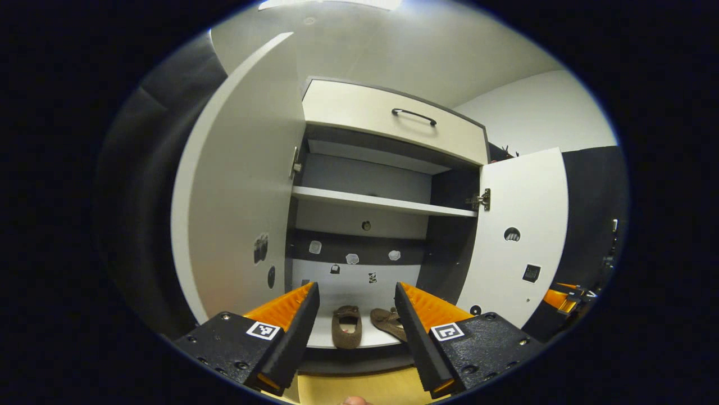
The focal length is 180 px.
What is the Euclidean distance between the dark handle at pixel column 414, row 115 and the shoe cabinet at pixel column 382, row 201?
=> 230 mm or so.
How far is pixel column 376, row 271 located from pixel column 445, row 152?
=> Approximately 521 mm.
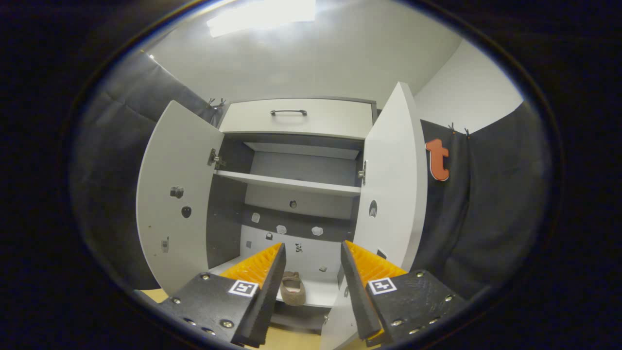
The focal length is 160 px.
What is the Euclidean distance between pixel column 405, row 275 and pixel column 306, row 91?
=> 2578 mm or so.
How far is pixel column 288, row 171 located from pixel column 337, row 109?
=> Approximately 394 mm.
